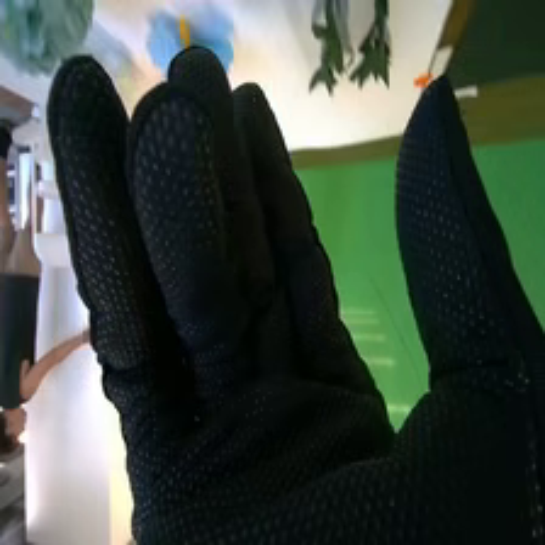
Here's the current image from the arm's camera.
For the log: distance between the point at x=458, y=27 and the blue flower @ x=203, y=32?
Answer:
0.159 m
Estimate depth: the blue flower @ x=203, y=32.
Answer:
0.166 m
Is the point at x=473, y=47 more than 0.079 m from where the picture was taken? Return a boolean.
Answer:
true
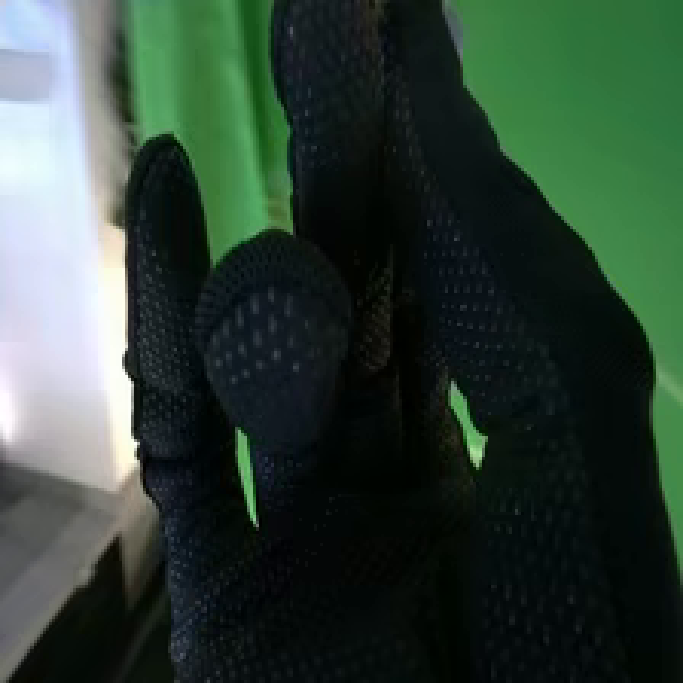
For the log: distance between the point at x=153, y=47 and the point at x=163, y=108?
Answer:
0.065 m
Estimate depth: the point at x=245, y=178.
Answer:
0.738 m
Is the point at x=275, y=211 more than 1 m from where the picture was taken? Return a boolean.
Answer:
false
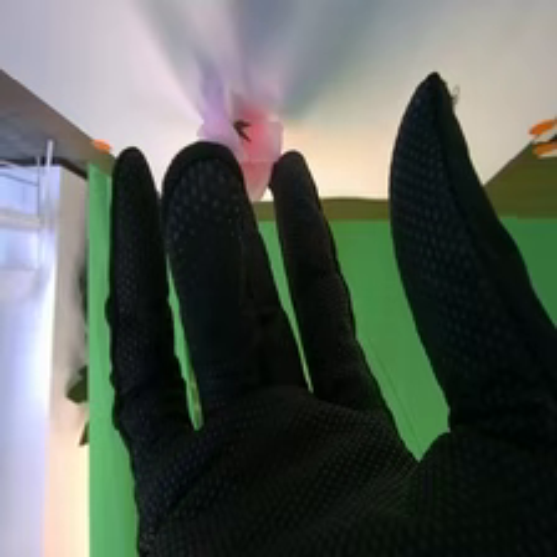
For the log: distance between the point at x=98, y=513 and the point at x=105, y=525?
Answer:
0.026 m
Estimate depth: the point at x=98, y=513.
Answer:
0.679 m
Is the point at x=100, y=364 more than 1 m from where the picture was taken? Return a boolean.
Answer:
false
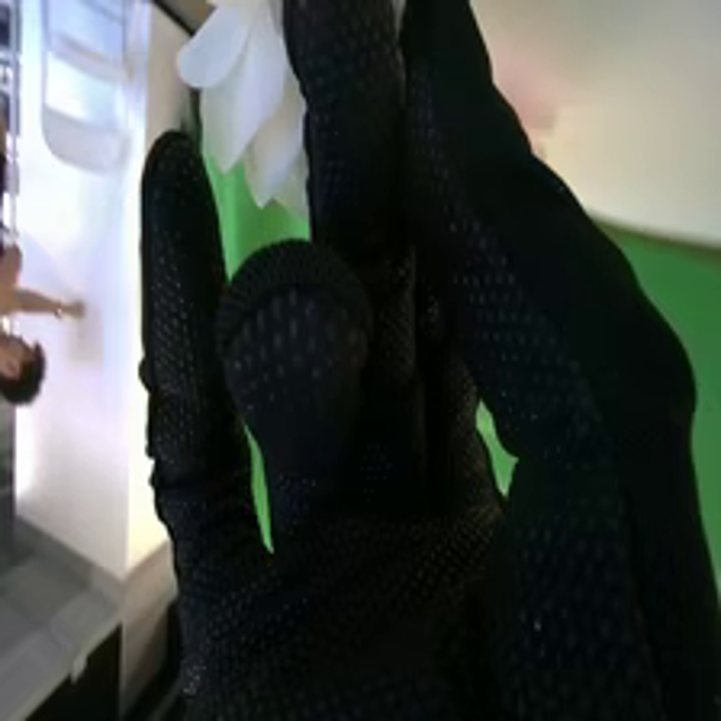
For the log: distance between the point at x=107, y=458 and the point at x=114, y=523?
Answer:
0.239 m
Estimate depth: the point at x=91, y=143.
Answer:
2.055 m
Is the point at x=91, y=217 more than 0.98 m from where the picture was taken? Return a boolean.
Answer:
true
